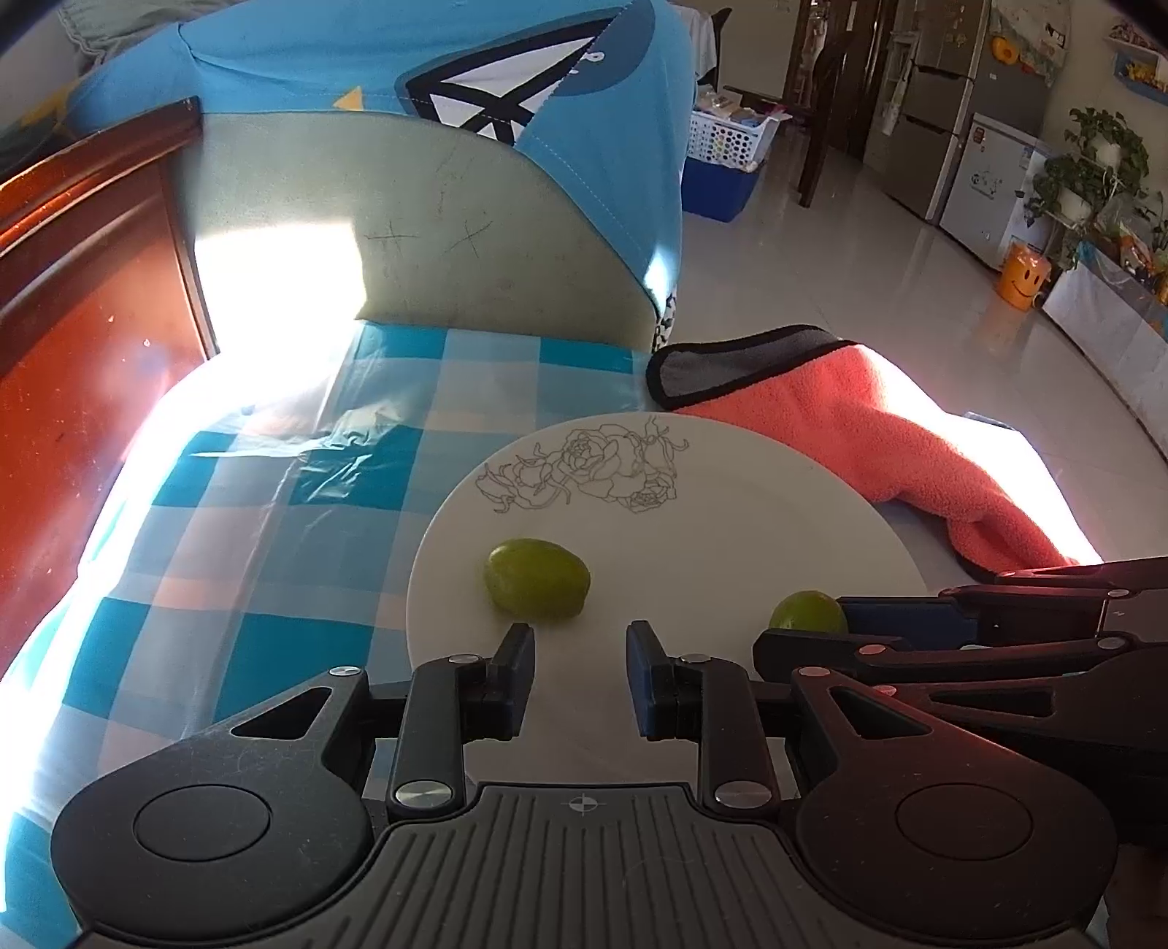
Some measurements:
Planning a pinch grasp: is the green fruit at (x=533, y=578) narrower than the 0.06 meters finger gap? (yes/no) Yes.
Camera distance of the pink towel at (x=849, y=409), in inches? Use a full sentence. Measured from the camera, the pink towel at (x=849, y=409) is 10.9 inches away.
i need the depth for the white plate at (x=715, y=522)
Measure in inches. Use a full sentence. The white plate at (x=715, y=522) is at a depth of 9.1 inches.
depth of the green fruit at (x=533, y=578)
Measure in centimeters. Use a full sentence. Looking through the camera, the green fruit at (x=533, y=578) is about 17.8 centimeters away.
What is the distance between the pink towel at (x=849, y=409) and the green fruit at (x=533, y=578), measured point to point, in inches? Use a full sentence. The vector from the pink towel at (x=849, y=409) to the green fruit at (x=533, y=578) has a length of 8.2 inches.
